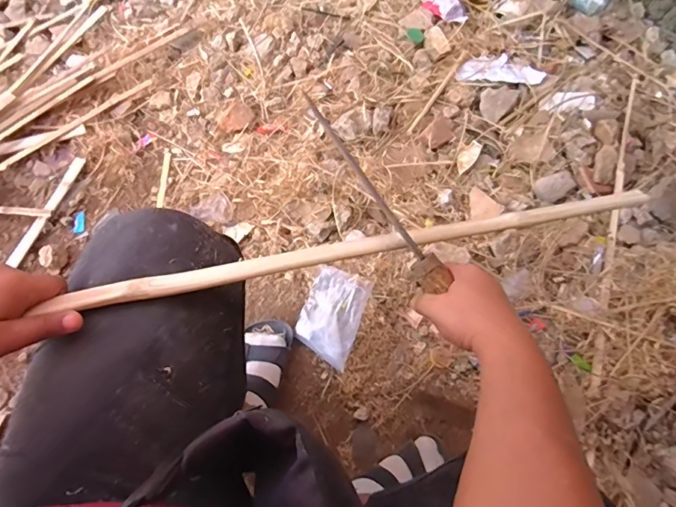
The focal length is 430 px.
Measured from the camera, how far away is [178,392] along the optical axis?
41.1 centimetres

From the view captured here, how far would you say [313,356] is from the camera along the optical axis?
797 millimetres

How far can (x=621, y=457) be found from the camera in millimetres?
671

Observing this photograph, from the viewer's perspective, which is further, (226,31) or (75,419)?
(226,31)

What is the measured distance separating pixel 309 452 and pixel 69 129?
93.5 centimetres

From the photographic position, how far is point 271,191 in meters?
0.87

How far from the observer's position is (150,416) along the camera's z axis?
0.40 metres

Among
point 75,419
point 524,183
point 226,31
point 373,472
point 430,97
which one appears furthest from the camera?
point 226,31

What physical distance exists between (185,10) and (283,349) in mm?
883

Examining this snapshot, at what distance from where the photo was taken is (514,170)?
879 millimetres

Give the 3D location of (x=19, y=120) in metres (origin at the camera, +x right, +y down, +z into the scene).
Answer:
(-0.675, -0.283, 0.920)

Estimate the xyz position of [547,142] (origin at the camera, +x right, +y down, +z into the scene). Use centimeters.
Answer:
(42.8, -22.7, 88.7)

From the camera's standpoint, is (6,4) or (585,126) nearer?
(585,126)

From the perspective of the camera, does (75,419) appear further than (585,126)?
No

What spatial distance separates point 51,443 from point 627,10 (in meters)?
1.36

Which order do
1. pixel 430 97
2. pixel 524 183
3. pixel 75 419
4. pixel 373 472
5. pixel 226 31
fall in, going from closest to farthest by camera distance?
pixel 75 419 < pixel 373 472 < pixel 524 183 < pixel 430 97 < pixel 226 31

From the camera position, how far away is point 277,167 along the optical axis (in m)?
0.89

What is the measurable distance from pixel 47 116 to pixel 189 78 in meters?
0.31

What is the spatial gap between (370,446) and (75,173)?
824 millimetres

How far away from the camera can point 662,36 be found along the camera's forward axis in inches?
39.75

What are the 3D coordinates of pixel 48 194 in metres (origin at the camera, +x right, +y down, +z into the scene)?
(-0.627, -0.129, 0.938)

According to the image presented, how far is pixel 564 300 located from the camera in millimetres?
776
